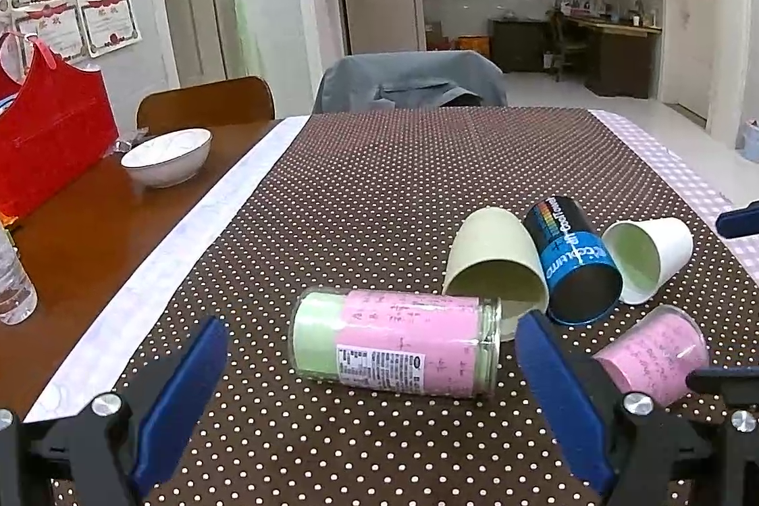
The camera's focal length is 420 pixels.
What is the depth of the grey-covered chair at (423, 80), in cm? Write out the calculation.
Physical size ~ 49.6 cm
Edges: (319, 84), (504, 77)
Size in the image = sqrt((504 - 319)**2 + (84 - 77)**2) = 185 px
Depth = focal length * physical size / size in the image = 420 * 49.6 / 185 = 112.6 cm
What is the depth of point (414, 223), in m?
0.462
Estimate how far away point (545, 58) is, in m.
4.238
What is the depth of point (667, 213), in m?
0.419
